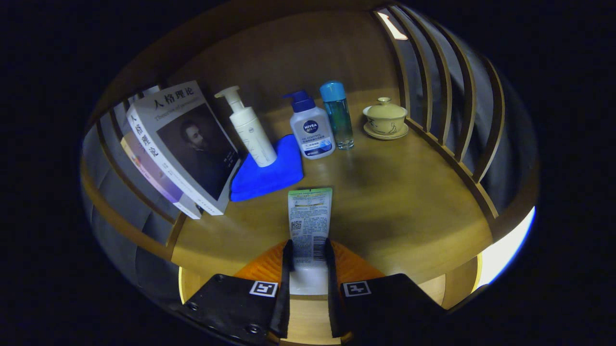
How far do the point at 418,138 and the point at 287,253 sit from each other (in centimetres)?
29.7

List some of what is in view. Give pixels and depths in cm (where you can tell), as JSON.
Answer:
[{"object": "white pump bottle", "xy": [249, 129], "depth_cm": 23.0}, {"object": "clear blue bottle", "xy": [338, 115]}, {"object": "white tube", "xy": [309, 226]}, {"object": "book", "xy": [185, 144], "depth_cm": 18.0}, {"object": "blue cloth", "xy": [269, 176], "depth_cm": 24.3}, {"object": "wooden counter", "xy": [399, 206], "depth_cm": 16.5}]

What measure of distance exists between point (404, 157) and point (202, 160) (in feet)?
1.081

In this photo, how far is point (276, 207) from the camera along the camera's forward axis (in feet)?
0.722

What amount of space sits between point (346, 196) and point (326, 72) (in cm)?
26.1

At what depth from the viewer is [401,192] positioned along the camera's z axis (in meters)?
0.177

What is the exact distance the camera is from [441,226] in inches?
4.93

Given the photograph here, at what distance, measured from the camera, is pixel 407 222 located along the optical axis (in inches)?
5.80

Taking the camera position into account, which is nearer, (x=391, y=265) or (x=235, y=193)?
(x=391, y=265)

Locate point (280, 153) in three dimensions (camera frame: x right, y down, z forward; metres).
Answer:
(-0.059, -0.057, 0.288)

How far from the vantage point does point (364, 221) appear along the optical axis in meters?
0.167

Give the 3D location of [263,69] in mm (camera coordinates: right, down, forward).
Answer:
(-96, -245, 221)

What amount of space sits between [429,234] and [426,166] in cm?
11.9

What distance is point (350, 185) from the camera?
0.697 ft

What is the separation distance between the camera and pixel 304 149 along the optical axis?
0.253 meters

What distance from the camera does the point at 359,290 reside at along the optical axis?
5.4 centimetres

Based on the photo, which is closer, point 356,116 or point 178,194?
point 178,194

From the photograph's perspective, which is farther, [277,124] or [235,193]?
[277,124]
